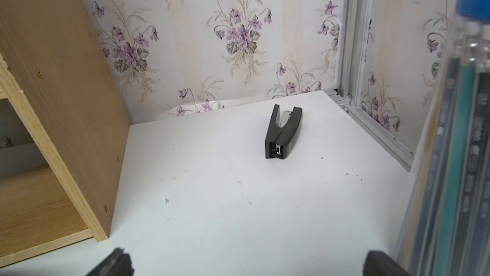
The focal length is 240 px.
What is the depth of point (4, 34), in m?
0.183
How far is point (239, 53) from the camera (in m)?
0.494
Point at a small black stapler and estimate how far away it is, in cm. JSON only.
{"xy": [285, 120], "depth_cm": 38.9}
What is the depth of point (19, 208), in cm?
29.0
